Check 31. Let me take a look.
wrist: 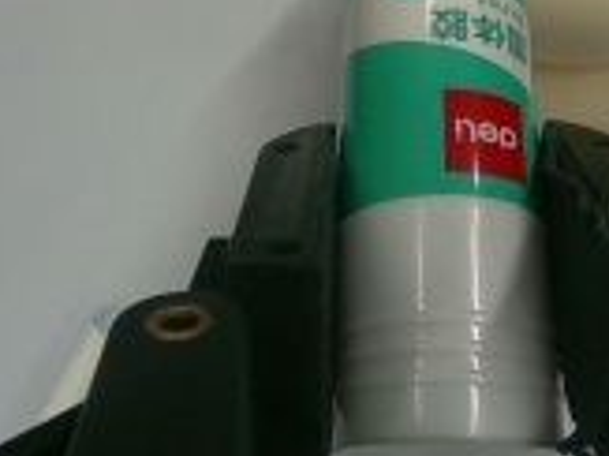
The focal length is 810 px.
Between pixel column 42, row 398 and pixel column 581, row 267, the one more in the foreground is pixel column 581, row 267.
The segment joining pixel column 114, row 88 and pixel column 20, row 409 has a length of 4.3 inches.
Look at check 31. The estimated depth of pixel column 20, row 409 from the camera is 9.2 inches.
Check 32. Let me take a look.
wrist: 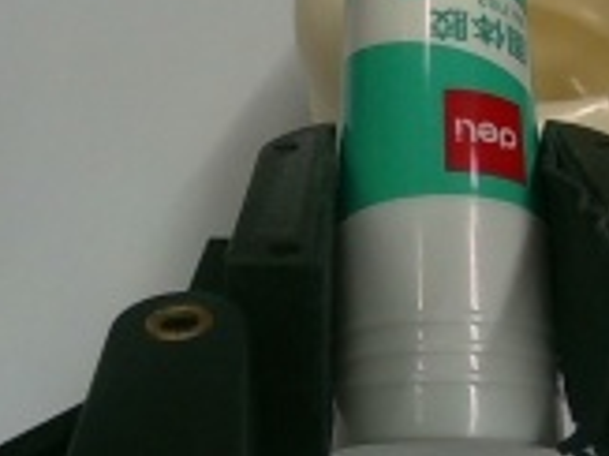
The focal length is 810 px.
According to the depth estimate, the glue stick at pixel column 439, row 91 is 3.8 inches from the camera.
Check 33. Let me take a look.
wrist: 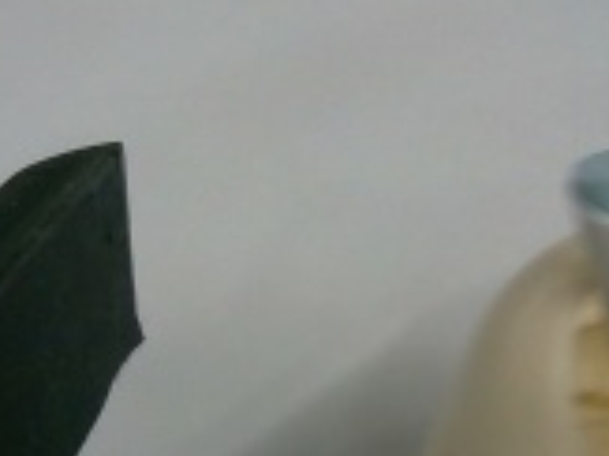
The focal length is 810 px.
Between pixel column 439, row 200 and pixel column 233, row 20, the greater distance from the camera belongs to pixel column 233, row 20.
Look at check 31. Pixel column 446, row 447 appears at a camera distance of 3.4 inches.
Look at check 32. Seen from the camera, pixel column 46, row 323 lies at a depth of 10.0 inches.
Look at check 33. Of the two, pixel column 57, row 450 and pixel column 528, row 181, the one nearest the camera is pixel column 57, row 450.
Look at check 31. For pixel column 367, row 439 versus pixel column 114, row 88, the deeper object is pixel column 114, row 88.
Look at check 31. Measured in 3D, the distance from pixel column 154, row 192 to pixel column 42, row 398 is 2.7 inches.
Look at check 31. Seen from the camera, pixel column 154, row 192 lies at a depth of 10.2 inches.
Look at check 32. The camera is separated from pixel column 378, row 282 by 3.6 inches.
